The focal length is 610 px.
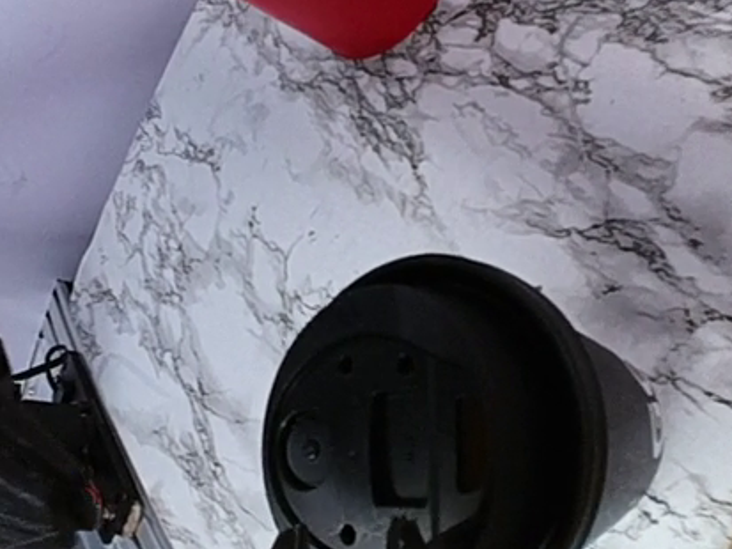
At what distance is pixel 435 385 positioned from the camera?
0.114 metres

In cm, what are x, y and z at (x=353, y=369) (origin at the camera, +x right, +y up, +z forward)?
(-0.3, -2.0, 13.1)

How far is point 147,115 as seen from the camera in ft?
1.794

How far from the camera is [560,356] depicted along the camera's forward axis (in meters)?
0.110

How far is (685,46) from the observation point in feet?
0.684

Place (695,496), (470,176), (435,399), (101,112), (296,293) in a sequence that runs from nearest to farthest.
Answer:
(435,399), (695,496), (470,176), (296,293), (101,112)

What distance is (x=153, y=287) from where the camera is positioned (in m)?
0.463

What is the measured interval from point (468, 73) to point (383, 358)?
20.1 centimetres

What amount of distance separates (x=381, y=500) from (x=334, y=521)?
0.59 inches

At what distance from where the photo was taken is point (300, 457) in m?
0.138

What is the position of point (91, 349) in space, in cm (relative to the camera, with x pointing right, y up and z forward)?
(-25.6, -7.3, 53.1)

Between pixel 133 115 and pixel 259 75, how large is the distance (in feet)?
0.798

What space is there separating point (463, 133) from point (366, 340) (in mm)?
176

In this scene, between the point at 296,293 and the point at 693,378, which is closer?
the point at 693,378

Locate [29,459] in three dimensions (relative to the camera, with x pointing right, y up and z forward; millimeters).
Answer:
(-52, -29, 82)

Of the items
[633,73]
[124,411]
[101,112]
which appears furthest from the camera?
[101,112]

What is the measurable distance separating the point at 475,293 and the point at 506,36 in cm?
19.5

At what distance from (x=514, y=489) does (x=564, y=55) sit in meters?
0.209

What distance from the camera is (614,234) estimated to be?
22.0cm

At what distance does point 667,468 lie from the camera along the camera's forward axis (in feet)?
0.615

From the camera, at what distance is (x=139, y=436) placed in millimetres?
437

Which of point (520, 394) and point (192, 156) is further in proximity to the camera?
point (192, 156)

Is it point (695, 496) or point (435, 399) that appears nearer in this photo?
point (435, 399)
